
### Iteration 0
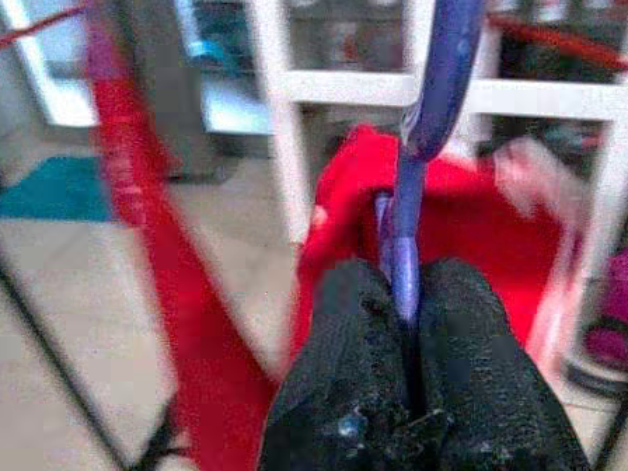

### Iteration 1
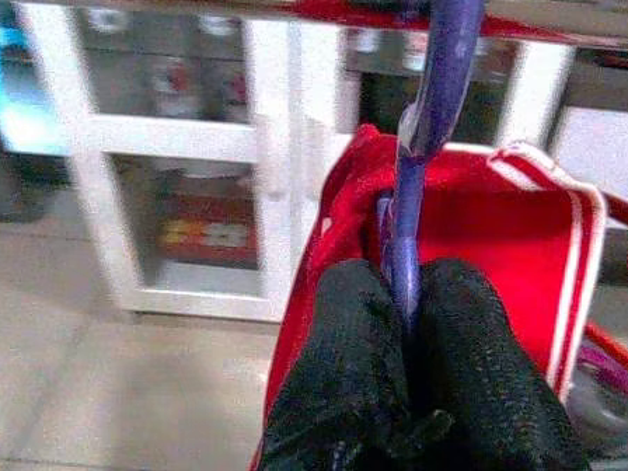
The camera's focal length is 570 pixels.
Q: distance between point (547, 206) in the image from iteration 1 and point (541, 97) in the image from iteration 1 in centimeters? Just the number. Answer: 67.5
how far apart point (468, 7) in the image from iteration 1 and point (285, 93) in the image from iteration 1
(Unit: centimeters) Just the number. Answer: 73.6
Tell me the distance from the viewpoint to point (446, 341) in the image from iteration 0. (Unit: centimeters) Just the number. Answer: 7.0
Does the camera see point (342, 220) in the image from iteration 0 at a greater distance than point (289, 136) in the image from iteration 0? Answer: no
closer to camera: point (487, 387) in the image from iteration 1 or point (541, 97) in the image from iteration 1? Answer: point (487, 387) in the image from iteration 1
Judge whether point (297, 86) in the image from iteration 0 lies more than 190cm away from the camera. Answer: no
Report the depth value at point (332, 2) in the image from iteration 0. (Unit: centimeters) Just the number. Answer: 101.1
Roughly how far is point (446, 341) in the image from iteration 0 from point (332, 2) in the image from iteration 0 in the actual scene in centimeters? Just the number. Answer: 103.3
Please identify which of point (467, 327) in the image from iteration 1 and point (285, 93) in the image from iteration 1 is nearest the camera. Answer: point (467, 327) in the image from iteration 1
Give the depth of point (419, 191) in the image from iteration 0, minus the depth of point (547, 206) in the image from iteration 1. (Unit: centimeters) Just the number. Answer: -4.4
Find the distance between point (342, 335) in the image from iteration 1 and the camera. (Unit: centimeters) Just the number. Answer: 7.0
